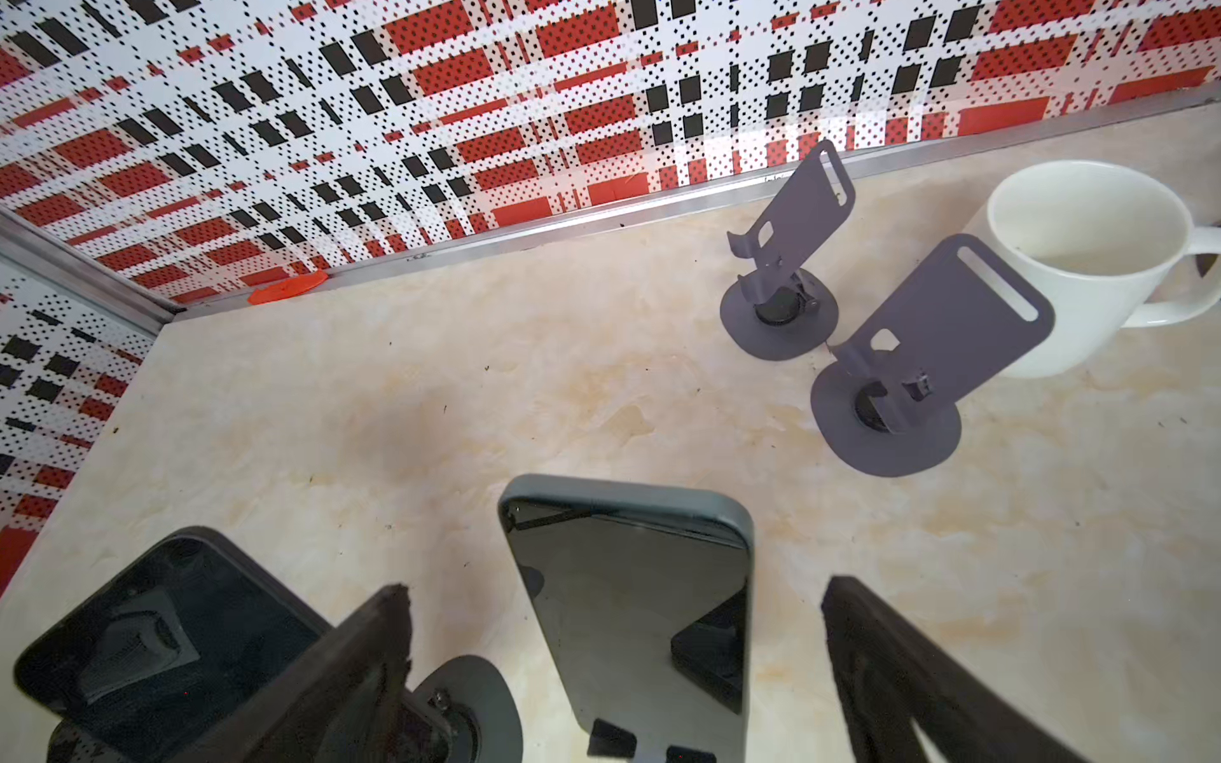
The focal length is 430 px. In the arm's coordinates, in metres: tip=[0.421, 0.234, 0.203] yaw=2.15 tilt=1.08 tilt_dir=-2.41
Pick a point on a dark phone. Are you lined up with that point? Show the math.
Dark phone: at (628, 595)
Going straight down, the gripper lands at: (652, 632)
Offset right in the picture: about -0.005 m
Offset up in the picture: about 0.008 m
Picture right, in the arm's axes = (cos(yaw), sin(yaw)) = (cos(2.15), sin(2.15)) = (-0.547, 0.837)
Picture up, in the arm's axes = (-sin(yaw), cos(yaw)) = (-0.837, -0.547)
Move = offset right * picture right + offset up * picture up = -0.005 * (-0.547, 0.837) + 0.008 * (-0.837, -0.547) = (-0.004, -0.009) m
Target = tip + move = (0.421, 0.234) + (-0.004, -0.009) = (0.417, 0.225) m
Distance to move = sqrt((-0.004)^2 + (-0.009)^2) = 0.010 m
Lined up (within 0.02 m)? 0.010 < 0.02, so yes
